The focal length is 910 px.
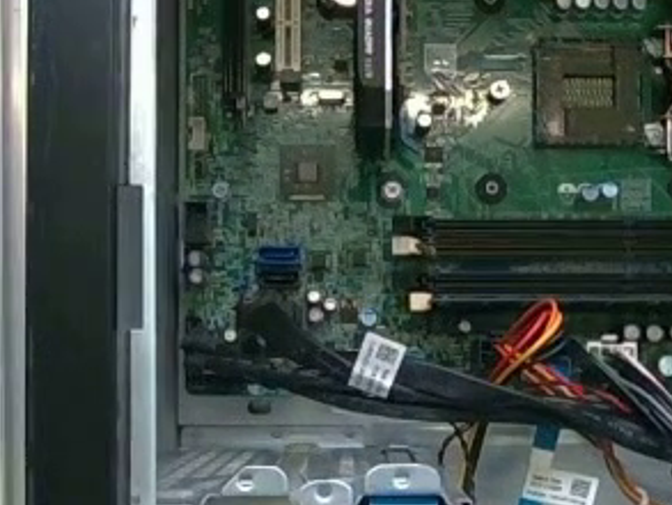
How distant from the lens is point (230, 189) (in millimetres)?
357

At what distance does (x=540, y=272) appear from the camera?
0.345 m

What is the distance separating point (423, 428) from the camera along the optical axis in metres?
0.349

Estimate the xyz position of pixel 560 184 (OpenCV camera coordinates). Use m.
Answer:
(0.088, -0.026, 0.357)

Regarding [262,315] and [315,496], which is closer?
[315,496]

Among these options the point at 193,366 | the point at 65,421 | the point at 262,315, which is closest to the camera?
the point at 65,421

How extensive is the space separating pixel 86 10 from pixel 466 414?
0.161 m

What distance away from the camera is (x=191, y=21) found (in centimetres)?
36.7

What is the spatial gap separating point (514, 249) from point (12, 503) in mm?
226

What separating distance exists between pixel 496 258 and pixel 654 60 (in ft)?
0.330

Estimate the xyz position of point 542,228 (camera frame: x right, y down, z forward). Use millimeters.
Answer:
(79, -9, 348)

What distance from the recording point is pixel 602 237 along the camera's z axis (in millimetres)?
347

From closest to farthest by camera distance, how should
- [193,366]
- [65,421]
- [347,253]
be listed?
1. [65,421]
2. [193,366]
3. [347,253]

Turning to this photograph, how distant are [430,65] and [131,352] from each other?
0.205 meters

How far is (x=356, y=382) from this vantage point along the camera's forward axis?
282 mm

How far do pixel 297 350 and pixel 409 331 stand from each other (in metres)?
0.069

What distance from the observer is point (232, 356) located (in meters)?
0.310

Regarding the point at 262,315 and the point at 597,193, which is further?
the point at 597,193

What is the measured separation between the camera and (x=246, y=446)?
35.6 centimetres

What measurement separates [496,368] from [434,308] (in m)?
0.063

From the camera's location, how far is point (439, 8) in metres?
0.367

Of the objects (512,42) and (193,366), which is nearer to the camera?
(193,366)

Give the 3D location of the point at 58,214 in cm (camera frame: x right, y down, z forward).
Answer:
(-6.0, -0.8, 19.9)
